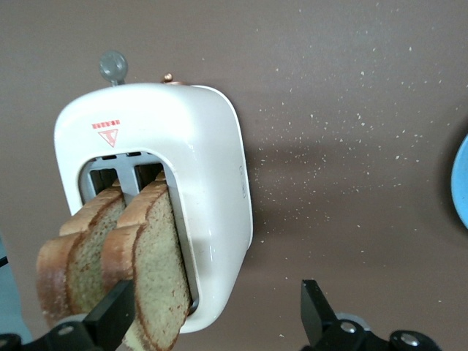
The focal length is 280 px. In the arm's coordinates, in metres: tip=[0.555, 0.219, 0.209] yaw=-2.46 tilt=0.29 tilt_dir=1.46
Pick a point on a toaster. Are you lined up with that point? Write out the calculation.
Toaster: at (198, 183)
Spot straight below the gripper: (263, 178)
Offset right in the image ≈ -0.032 m
Offset up in the image ≈ 0.041 m
Image right, in the arm's axes = (cos(yaw), sin(yaw)) = (cos(-2.46), sin(-2.46)) = (-0.777, -0.630)
Image up, in the arm's axes = (-sin(yaw), cos(yaw)) = (0.630, -0.777)
Move = offset right × image right + offset up × image up = -0.032 × (-0.777, -0.630) + 0.041 × (0.630, -0.777) = (0.051, -0.012) m
Target = tip + move = (0.555, 0.219) + (0.051, -0.012) = (0.606, 0.207) m
Distance to move = √(0.051² + (-0.012)²) = 0.052 m
Lined up (within 0.02 m)? 0.052 ≥ 0.02, so no
